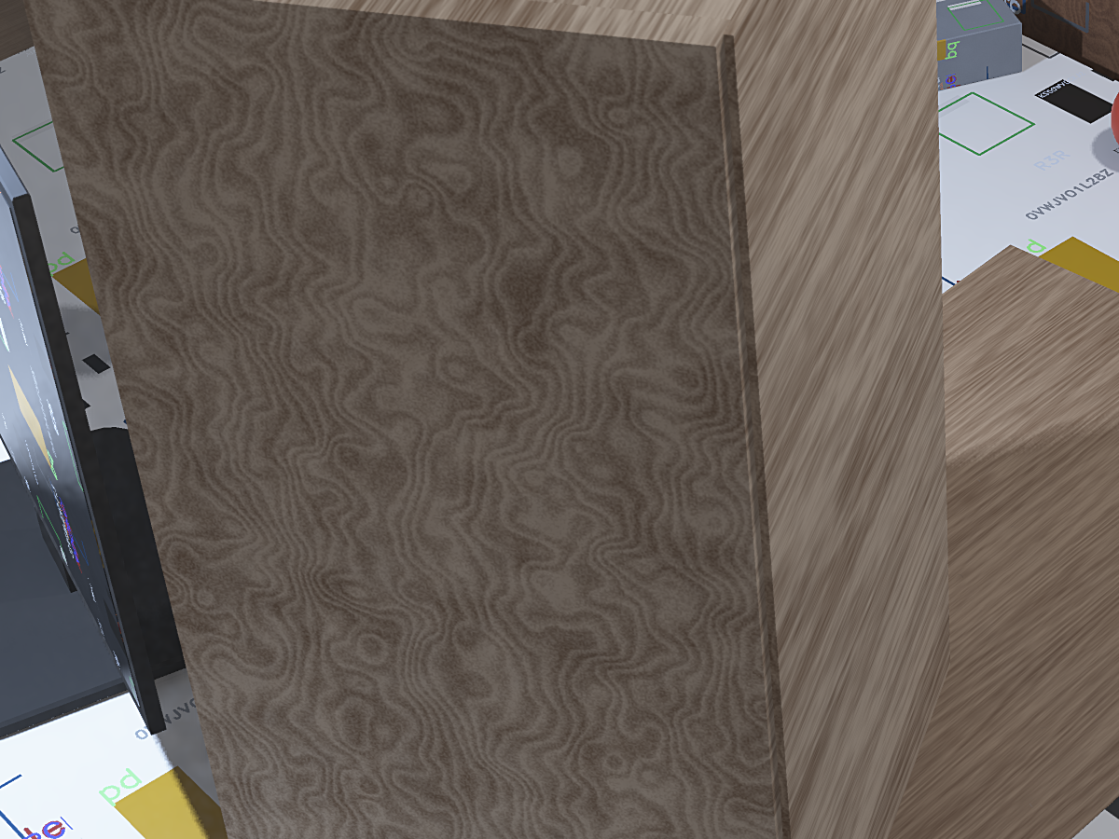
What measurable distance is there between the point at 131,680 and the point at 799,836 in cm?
34.4

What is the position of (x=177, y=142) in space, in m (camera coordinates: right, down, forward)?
(-0.143, -0.104, 1.084)

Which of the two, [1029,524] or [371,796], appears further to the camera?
[1029,524]

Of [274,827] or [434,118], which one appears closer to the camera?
[434,118]

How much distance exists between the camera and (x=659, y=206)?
3.359 feet

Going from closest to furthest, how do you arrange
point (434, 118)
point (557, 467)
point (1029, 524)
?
point (434, 118), point (557, 467), point (1029, 524)

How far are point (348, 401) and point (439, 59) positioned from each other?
0.573ft

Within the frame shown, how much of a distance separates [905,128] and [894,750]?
32.7 cm

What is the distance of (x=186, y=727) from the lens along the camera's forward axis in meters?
1.526

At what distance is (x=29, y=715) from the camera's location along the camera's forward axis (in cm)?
153.2

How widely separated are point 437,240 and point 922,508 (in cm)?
39.8

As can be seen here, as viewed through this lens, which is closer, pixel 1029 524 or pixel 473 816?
pixel 473 816

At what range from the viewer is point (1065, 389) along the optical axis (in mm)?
1675

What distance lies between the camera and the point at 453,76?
1.020 meters

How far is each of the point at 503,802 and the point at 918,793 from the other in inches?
10.66

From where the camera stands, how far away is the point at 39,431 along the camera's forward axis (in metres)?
1.384

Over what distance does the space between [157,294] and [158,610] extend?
0.479m

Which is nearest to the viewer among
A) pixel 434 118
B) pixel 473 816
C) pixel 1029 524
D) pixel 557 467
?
pixel 434 118

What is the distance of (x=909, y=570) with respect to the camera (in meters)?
1.375

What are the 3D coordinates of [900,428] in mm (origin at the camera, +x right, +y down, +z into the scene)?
(154, 4, 1312)

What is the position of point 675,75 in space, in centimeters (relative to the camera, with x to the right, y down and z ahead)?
(4.0, -11.7, 98.7)

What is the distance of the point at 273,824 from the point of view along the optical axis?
1.323 metres

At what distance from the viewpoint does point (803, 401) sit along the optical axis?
113.8 cm
